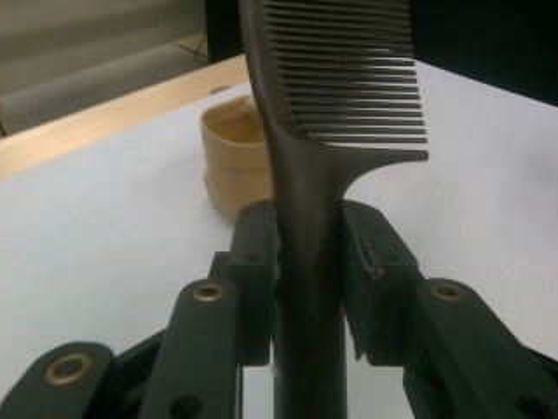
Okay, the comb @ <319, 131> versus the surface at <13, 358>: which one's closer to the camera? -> The comb @ <319, 131>.
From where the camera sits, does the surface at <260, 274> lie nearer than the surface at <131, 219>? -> Yes.
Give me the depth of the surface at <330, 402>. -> 88 mm.
